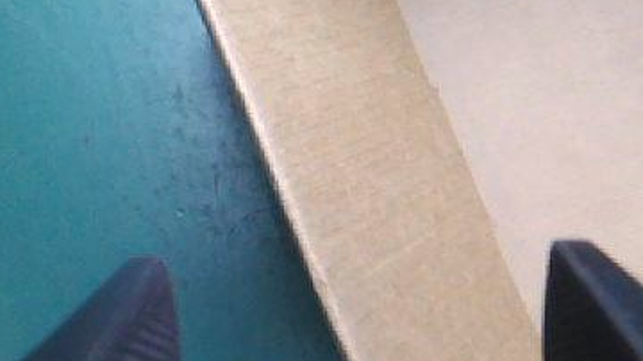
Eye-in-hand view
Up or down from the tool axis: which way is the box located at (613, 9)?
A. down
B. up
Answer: A
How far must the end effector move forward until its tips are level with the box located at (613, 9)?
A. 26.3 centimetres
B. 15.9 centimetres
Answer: A
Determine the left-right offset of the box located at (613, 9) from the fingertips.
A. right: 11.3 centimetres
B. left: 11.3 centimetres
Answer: A
